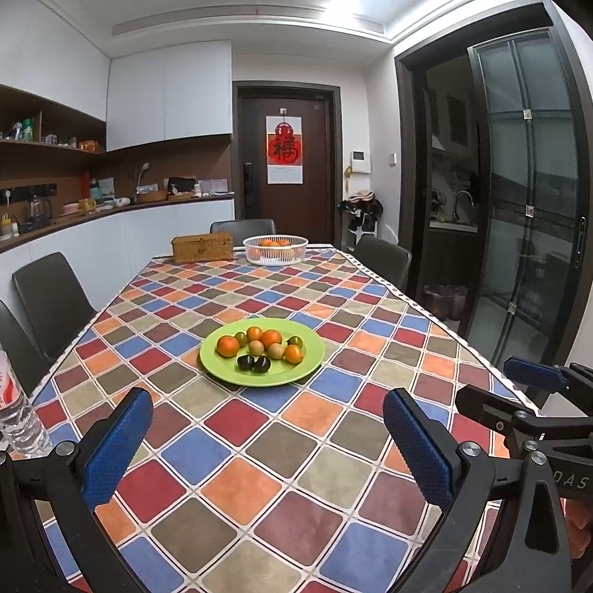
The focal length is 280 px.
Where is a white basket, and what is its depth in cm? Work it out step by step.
Position in the image: (289, 254)
Opposite edges: (245, 250), (305, 250)
Size in pixels = 305 - 245 = 60 px
True size ≈ 23.2 cm
Depth = focal length × true size / size in pixels = 280 × 23.2 / 60 = 108.3 cm
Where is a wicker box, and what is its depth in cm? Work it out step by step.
Position in the image: (214, 246)
Opposite edges: (172, 250), (232, 245)
Size in pixels = √((232 - 172)² + (250 - 245)²) = 60 px
True size ≈ 24.9 cm
Depth = focal length × true size / size in pixels = 280 × 24.9 / 60 = 116.2 cm
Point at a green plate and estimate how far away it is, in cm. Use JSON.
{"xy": [282, 373], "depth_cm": 43.4}
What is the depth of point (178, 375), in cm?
45.3
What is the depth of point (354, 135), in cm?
213.7
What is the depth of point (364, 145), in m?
2.175
